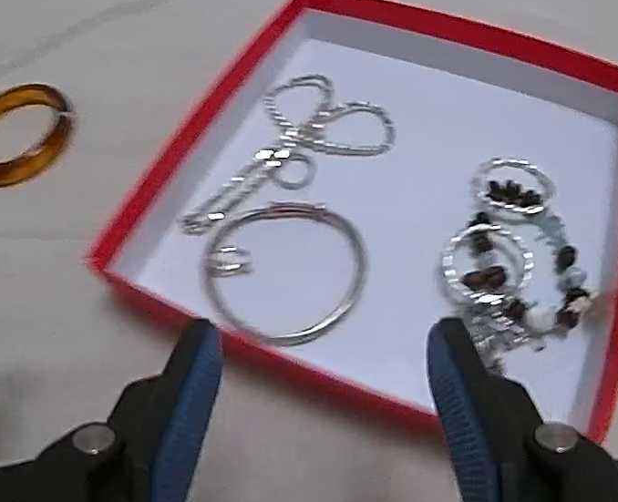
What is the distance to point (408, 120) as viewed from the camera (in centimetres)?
28.8

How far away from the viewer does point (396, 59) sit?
312 millimetres

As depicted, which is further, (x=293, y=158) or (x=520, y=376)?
(x=293, y=158)

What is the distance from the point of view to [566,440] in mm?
77

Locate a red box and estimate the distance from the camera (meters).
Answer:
(188,139), 0.253 meters

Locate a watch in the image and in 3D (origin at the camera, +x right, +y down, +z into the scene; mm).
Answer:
[502, 265], at (83, 8, 233)

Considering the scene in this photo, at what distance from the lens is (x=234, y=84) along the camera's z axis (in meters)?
0.27

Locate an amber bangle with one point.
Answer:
[19,138]

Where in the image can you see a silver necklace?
[324, 128]

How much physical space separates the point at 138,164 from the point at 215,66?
8.5 cm

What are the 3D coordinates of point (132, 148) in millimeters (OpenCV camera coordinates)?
(-97, -55, 293)

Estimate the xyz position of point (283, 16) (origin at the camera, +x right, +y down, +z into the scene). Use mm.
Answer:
(-15, -129, 291)

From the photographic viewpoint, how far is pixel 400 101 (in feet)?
0.97

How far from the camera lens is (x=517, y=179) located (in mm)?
262

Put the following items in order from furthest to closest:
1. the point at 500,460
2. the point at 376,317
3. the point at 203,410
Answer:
the point at 376,317
the point at 203,410
the point at 500,460

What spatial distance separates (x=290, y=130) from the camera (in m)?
0.29

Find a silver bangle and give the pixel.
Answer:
(356,270)

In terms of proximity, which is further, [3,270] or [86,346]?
[3,270]

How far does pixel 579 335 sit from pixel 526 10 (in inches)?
9.85

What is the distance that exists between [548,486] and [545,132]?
24.4 centimetres

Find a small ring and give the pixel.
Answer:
[233, 261]

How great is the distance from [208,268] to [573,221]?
0.17 metres

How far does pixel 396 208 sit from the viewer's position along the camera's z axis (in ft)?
0.85
